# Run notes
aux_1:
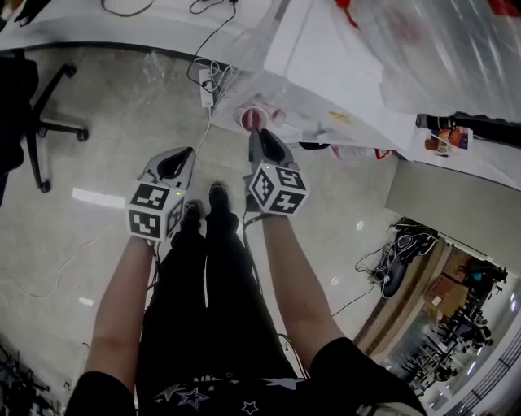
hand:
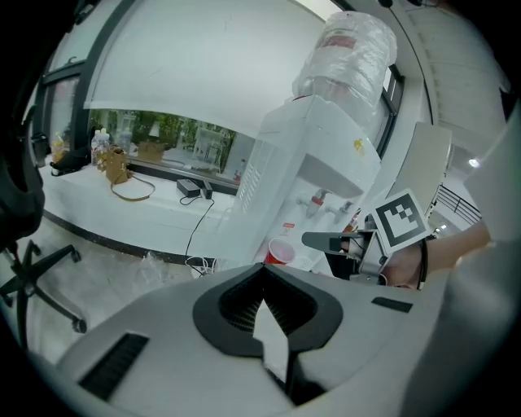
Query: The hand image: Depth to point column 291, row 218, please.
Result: 30.2 centimetres.
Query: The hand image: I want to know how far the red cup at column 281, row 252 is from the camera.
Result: 30.7 centimetres.
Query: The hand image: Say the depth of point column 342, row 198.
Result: 31.5 centimetres.
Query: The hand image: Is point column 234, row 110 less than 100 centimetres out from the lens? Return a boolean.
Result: True
